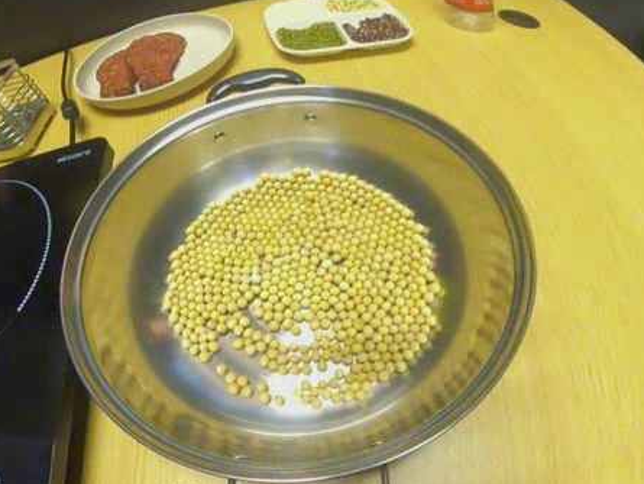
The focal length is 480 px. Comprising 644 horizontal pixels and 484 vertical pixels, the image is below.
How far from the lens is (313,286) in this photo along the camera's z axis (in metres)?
0.298

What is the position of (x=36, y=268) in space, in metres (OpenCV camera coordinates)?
(-0.203, 0.018, 0.287)

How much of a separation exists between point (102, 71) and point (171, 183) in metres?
0.305

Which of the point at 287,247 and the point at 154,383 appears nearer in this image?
the point at 154,383

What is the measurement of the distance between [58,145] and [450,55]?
0.456 meters

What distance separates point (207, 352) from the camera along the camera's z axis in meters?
0.274

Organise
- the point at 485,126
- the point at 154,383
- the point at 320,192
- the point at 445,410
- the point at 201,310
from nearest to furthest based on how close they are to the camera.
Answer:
1. the point at 445,410
2. the point at 154,383
3. the point at 201,310
4. the point at 320,192
5. the point at 485,126

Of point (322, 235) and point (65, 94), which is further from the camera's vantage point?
point (65, 94)

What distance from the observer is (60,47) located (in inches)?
22.95

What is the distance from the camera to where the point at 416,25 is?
516 millimetres

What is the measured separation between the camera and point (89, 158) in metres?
0.349

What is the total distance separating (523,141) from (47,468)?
468 mm

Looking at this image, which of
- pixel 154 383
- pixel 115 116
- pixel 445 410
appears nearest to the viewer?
pixel 445 410

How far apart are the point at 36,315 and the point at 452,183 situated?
293mm

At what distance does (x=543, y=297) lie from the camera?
30.3cm

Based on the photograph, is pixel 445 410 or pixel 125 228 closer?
pixel 445 410

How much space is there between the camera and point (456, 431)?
252 mm

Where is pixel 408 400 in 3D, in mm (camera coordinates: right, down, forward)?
(53, 95, 243)

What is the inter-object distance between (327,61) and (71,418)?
46.1cm

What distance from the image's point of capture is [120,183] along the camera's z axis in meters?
0.294

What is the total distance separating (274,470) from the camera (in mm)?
183

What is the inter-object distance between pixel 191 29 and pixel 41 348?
49.7 cm

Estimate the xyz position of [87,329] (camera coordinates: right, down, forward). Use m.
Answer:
(-0.131, 0.056, 0.233)
